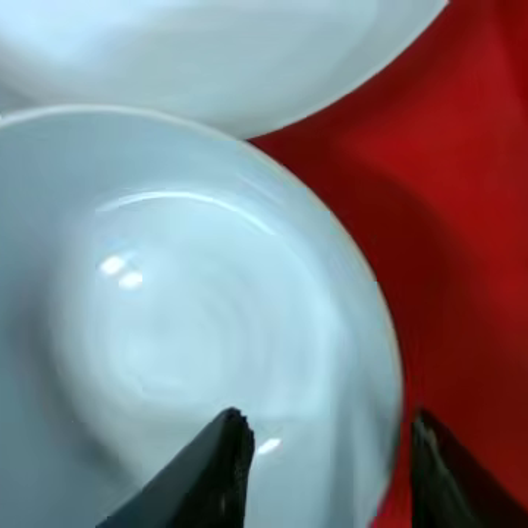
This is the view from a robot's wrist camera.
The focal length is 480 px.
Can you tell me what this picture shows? A close-up view of two pale, shiny dishes on a bright red surface, with dark gripper fingertips at the bottom edge.
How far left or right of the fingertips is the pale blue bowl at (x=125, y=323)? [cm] Left by 5.4 cm.
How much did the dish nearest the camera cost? I can't tell its price from the photo.
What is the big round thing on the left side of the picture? A pale, glossy bowl or dish
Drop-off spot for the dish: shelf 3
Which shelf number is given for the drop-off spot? The drop-off spot is shelf 3.
